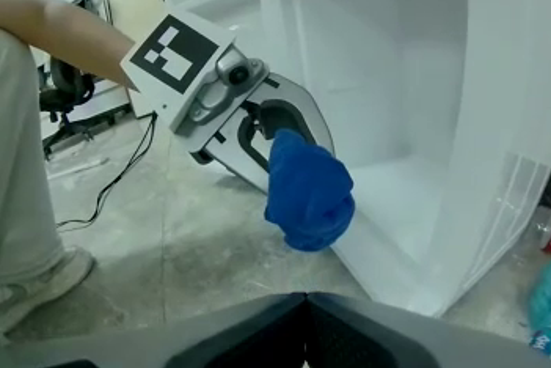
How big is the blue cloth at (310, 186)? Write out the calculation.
Real size ≈ 8.1 cm
Opposite edges: (305, 251), (314, 146)
Size in the image = sqrt((314 - 305)^2 + (251 - 146)^2) = 105 px
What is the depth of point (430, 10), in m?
0.264
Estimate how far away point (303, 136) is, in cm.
21.4
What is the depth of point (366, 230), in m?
0.320
